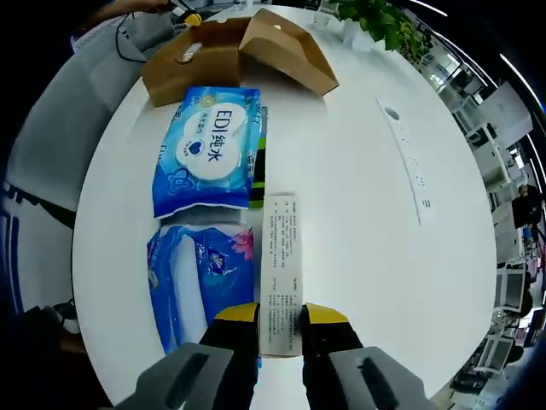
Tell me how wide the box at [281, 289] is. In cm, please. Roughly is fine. 3 cm
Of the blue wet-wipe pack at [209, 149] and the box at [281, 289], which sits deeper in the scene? The blue wet-wipe pack
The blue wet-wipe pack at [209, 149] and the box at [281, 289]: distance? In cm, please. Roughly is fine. 15 cm
